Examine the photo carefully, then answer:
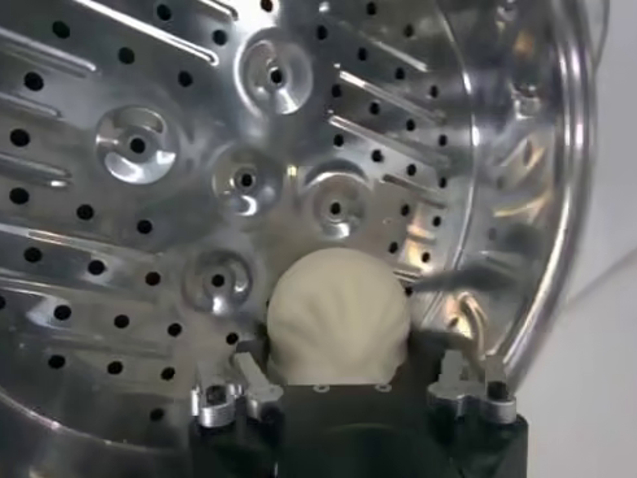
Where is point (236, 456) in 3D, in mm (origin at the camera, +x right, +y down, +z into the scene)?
(-26, 68, 132)

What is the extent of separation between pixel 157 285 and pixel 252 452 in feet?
0.408

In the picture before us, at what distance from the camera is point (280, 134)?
0.782 ft

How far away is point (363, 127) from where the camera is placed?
0.250m

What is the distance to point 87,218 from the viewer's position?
217 millimetres

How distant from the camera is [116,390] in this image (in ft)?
0.749

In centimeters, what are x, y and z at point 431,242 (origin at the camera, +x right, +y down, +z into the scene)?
(7.0, 0.2, 26.5)

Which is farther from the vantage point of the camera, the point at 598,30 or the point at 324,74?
the point at 598,30

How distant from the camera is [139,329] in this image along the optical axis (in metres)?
0.229

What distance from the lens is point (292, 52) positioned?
9.33 inches

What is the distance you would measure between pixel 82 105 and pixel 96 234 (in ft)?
0.220

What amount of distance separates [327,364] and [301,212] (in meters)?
0.085

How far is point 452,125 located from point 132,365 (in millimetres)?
225

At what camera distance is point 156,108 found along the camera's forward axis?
225mm

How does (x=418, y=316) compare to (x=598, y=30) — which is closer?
(x=418, y=316)

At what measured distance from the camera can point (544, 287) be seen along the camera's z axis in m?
0.245

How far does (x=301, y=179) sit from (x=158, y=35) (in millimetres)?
103

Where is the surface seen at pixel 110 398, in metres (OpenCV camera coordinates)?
(-0.112, 0.085, 0.228)

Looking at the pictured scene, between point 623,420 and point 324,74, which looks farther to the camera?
point 623,420

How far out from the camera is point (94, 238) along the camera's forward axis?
21.8 cm

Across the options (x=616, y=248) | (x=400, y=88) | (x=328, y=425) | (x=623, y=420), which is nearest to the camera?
(x=328, y=425)

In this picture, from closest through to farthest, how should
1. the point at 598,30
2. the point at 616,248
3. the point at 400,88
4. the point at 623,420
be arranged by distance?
the point at 400,88 < the point at 623,420 < the point at 598,30 < the point at 616,248

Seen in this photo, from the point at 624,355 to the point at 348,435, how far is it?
46.0 centimetres
